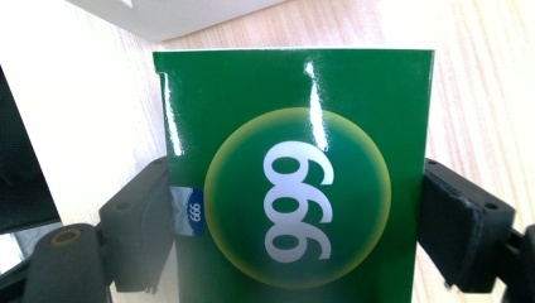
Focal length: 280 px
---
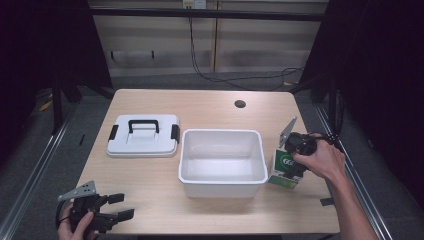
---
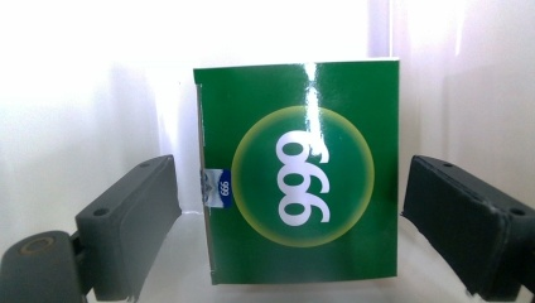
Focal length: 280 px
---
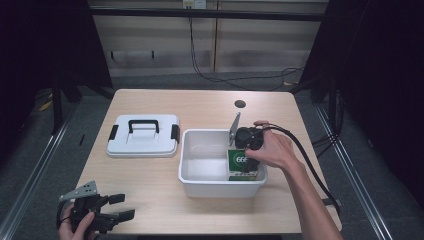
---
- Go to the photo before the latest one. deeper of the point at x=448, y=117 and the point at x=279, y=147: the point at x=448, y=117
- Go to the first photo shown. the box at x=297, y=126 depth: 74 millimetres
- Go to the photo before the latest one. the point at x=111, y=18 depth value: 180 millimetres
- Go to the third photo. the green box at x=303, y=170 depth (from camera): 90 millimetres
